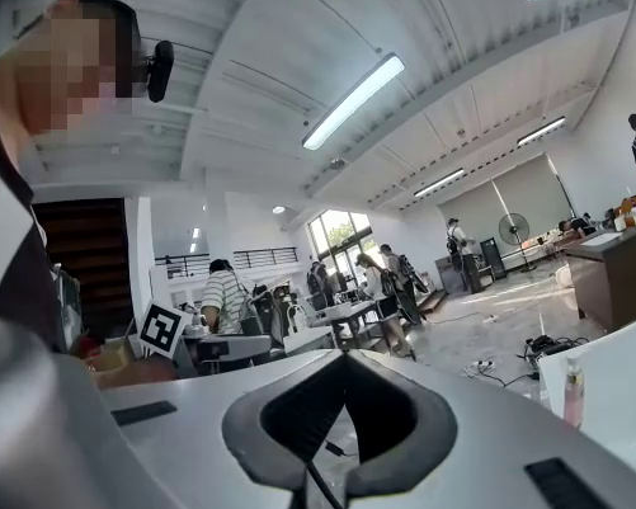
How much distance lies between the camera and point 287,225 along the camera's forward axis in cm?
563.1

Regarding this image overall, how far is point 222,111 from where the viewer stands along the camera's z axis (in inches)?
59.62

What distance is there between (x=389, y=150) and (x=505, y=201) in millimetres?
3468

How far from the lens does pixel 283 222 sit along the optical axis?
570.8 cm

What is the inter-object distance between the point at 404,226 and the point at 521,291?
3.444 metres

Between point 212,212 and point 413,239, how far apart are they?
490.1 centimetres

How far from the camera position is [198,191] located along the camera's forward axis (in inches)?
84.10

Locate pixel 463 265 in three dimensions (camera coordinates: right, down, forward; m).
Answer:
(3.293, 0.267, 3.590)

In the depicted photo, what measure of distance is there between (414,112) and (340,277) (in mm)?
3451

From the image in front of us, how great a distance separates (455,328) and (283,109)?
364.8cm

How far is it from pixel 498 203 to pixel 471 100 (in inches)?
117.83

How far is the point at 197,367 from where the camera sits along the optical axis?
222 mm

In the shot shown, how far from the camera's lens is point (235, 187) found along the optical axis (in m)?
2.456

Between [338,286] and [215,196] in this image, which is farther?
[338,286]

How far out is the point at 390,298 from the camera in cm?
253.9

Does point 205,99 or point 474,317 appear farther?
point 474,317

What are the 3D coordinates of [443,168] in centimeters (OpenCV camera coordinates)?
(253.8, -180.4, 321.9)

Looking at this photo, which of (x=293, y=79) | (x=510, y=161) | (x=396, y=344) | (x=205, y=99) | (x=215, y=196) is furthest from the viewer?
(x=510, y=161)

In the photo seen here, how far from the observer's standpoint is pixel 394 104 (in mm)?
1842

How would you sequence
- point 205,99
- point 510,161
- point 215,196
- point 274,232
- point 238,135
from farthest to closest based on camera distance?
point 274,232 > point 510,161 > point 215,196 > point 238,135 > point 205,99

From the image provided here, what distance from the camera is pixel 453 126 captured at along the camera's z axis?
2.274m

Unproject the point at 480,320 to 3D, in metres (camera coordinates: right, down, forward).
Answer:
(2.377, 1.003, 2.151)

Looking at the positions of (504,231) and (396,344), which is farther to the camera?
(504,231)
